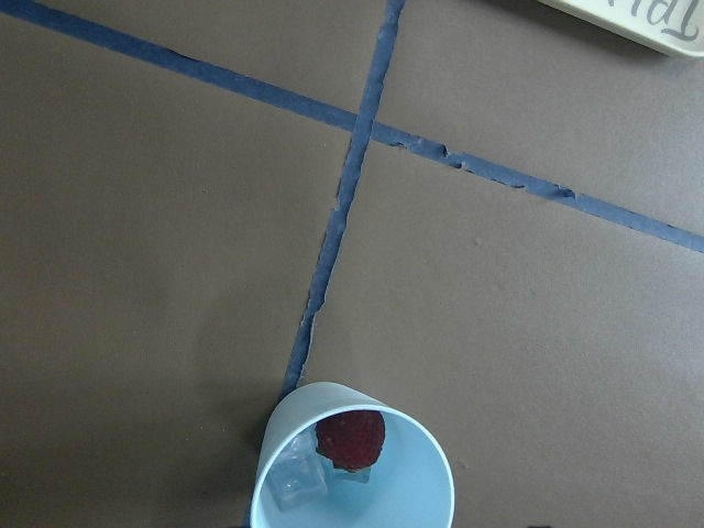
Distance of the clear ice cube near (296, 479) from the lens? I'd say 26 centimetres.
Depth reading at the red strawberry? Around 24 centimetres.
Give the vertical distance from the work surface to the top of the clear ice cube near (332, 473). It reaches 2 centimetres.
